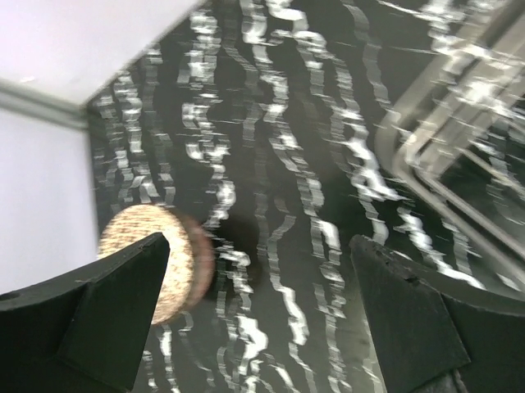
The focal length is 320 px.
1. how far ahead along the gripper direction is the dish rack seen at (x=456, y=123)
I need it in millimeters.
124 mm
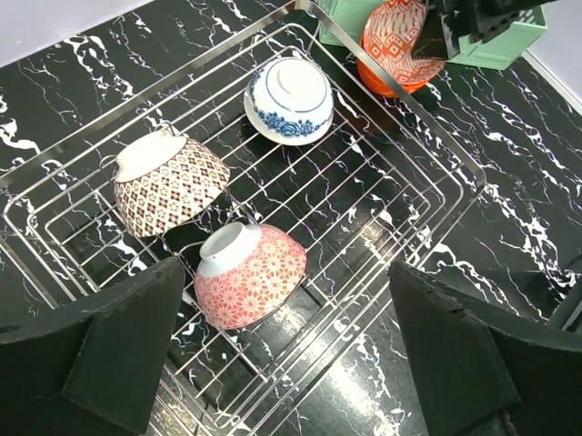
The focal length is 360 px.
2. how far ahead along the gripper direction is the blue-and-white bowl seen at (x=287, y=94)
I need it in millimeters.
294 mm
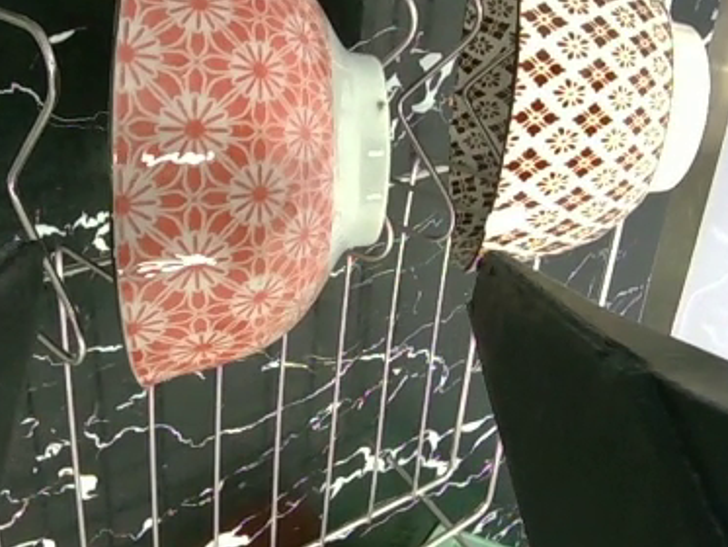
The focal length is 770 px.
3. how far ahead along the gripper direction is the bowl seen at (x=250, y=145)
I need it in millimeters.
16 mm
